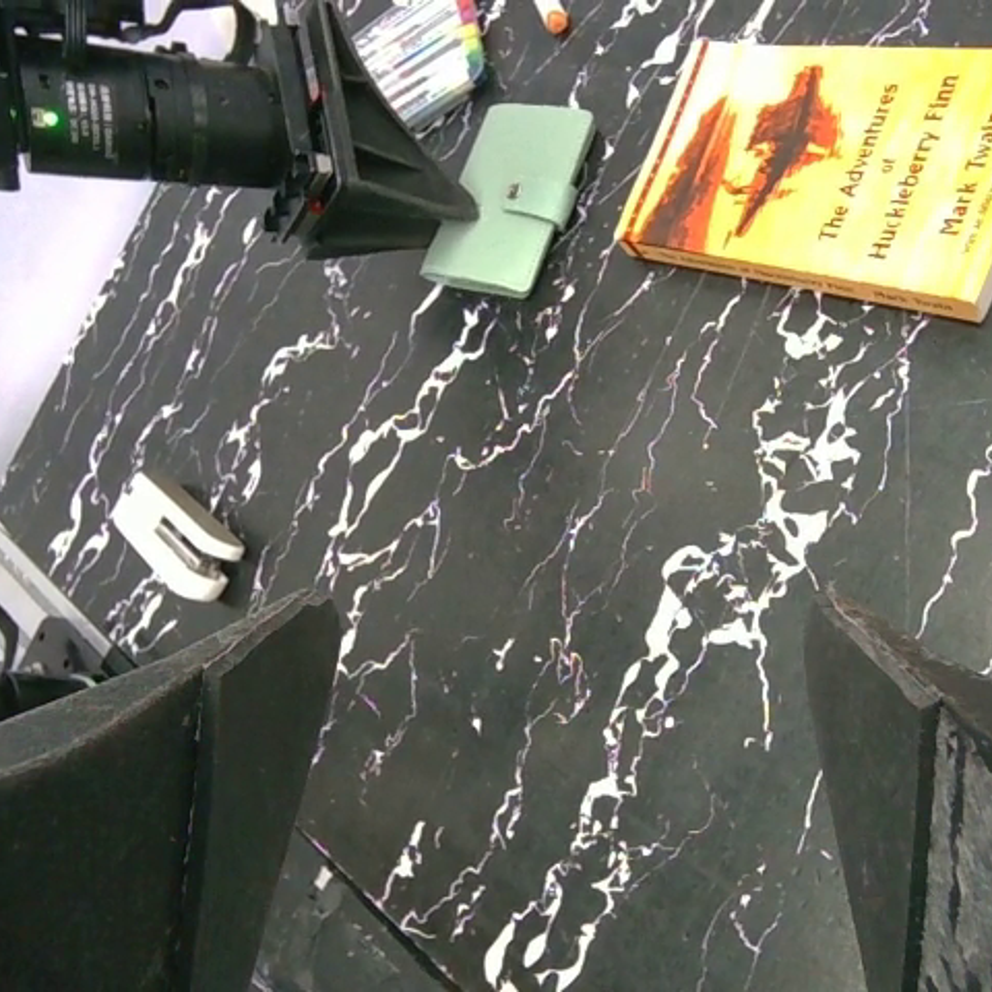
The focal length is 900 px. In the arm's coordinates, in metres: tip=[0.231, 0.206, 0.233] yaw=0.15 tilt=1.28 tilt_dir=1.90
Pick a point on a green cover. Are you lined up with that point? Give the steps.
Green cover: at (528, 156)
Going straight down, the gripper lands at: (886, 734)
Error right in the image ~ -0.148 m
Error up in the image ~ 0.311 m
Image right, in the arm's axes = (cos(yaw), sin(yaw)) = (cos(0.15), sin(0.15)) = (0.989, 0.149)
Image up, in the arm's axes = (-sin(yaw), cos(yaw)) = (-0.149, 0.989)
Move = error right * image right + error up * image up = -0.148 * (0.989, 0.149) + 0.311 * (-0.149, 0.989) = (-0.193, 0.286) m
New position = tip + move = (0.231, 0.206) + (-0.193, 0.286) = (0.038, 0.492) m
Length of the move = sqrt((-0.193)**2 + 0.286**2) = 0.345 m
Lined up (within 0.02 m)? 0.345 >= 0.02, so no
